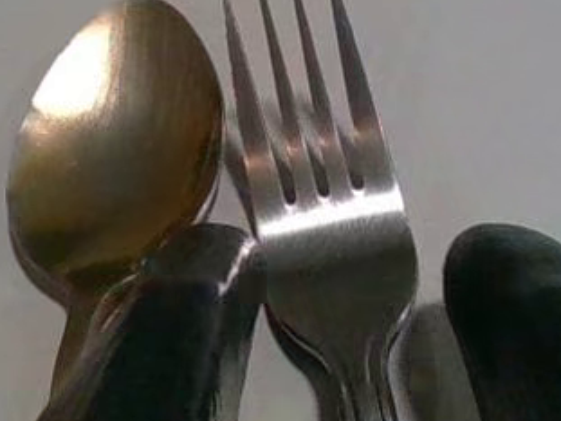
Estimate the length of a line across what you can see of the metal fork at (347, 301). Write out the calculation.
Physical span ≈ 2.2 cm
Edges: (271, 316), (415, 288)
Apparent span = sqrt((415 - 271)^2 + (316 - 288)^2) = 147 px
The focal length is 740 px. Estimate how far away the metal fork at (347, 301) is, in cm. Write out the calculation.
Distance = focal length * physical span / apparent span = 740 * 2.2 / 147 = 11.1 cm
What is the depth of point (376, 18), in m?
0.148
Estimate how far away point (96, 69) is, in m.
0.132
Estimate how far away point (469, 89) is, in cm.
13.6
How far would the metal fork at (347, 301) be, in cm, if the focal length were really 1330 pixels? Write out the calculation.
Distance = focal length * physical span / apparent span = 1330 * 2.2 / 147 = 19.9 cm
